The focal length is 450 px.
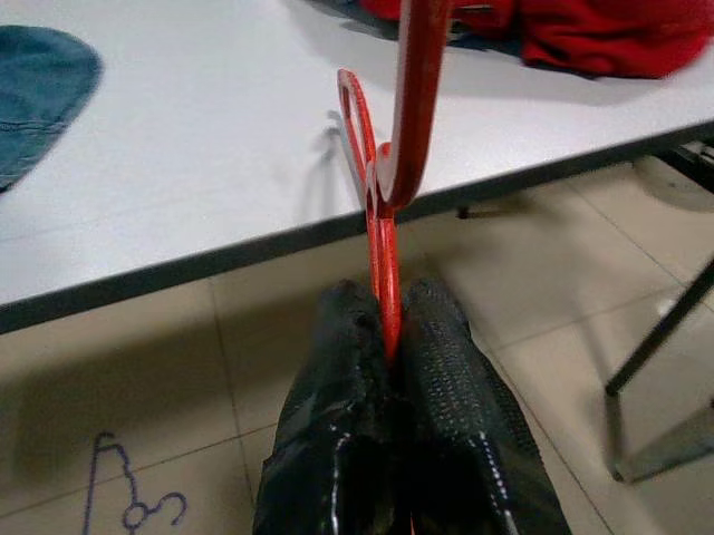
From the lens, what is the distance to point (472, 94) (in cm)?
30.0

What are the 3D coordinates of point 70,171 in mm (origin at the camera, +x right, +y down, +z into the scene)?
(-163, -51, 241)

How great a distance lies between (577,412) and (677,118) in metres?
0.72

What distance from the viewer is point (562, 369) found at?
90.1 cm

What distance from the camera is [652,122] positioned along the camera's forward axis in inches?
10.90

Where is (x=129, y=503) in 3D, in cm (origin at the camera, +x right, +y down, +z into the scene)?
(-41.5, 42.7, 76.8)

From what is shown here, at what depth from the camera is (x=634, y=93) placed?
0.30 m

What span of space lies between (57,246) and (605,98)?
0.34m

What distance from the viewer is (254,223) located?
8.37 inches

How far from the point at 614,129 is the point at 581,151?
0.04 meters

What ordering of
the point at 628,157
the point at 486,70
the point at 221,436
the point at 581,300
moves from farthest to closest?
the point at 581,300, the point at 221,436, the point at 486,70, the point at 628,157

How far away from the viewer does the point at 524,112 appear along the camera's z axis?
0.932ft

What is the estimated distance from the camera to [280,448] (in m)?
0.06

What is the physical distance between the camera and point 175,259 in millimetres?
198

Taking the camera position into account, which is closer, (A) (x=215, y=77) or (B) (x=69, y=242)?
(B) (x=69, y=242)

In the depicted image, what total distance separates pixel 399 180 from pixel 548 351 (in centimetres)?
96.5

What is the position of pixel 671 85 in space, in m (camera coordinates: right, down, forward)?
(0.217, -0.125, 0.309)

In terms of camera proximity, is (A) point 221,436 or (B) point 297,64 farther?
(A) point 221,436

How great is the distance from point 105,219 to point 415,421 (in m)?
0.21

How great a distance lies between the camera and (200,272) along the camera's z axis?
0.21 metres

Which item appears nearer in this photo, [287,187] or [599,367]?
[287,187]

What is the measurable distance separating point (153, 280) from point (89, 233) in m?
0.04

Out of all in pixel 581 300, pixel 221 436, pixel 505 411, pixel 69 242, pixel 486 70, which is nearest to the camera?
pixel 505 411
